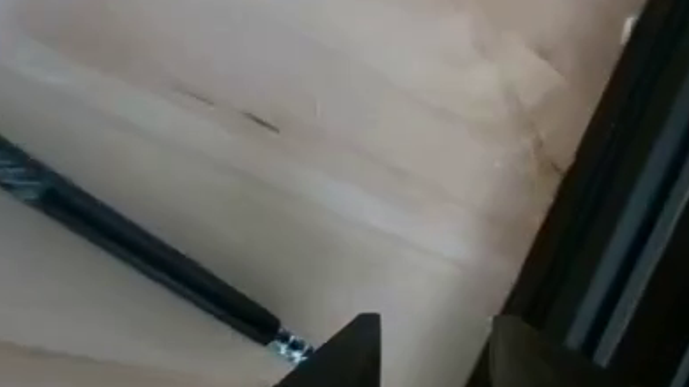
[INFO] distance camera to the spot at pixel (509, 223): 133 mm
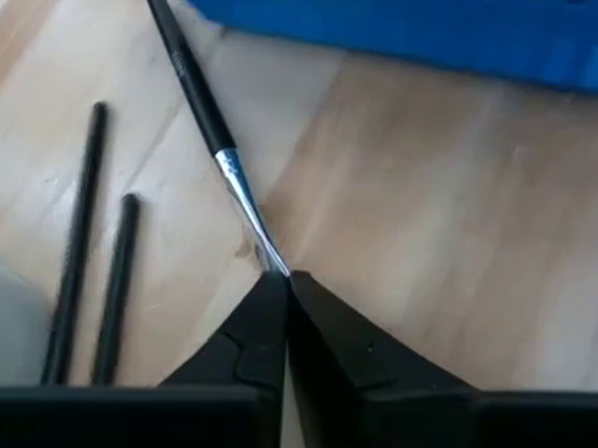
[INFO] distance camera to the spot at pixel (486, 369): 82 mm
